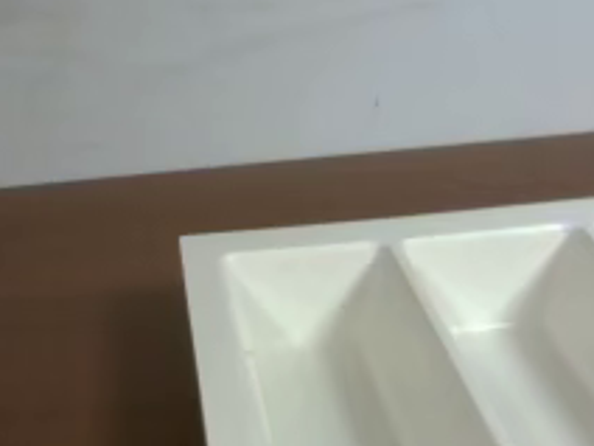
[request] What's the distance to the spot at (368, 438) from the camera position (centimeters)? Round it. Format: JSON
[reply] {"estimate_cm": 38}
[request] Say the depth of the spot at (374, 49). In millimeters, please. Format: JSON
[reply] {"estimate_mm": 604}
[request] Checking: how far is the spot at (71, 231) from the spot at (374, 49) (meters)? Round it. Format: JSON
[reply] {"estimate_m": 0.22}
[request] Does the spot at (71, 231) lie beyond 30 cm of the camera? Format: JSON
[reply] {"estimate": true}
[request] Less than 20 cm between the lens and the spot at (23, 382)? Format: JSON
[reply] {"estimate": false}
